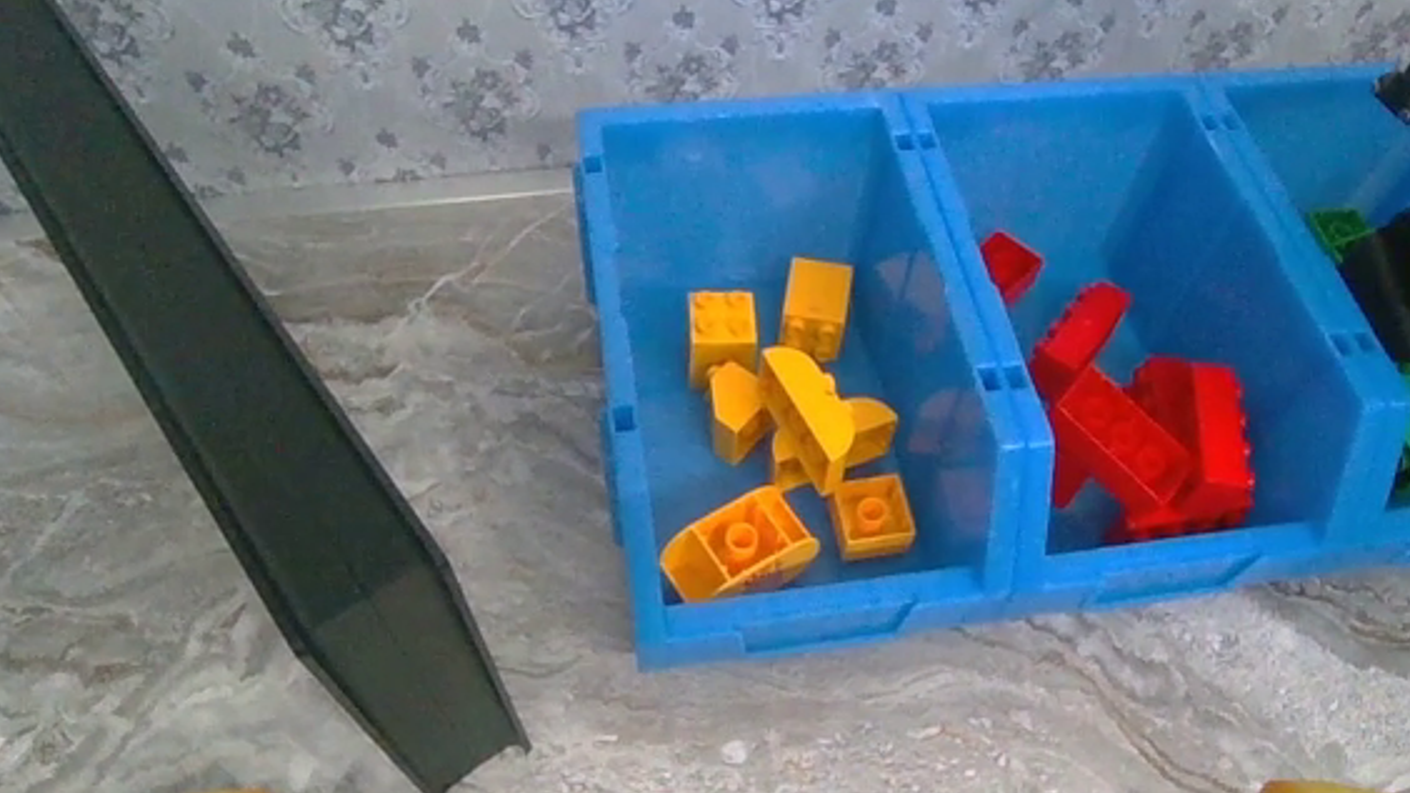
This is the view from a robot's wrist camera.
Operator: Work out how long the blue bin at pixel (698, 196) is. Answer in m.
Robot: 0.250 meters.
Operator: The blue bin at pixel (698, 196) less wide than 0.3 meters?
Robot: Yes.
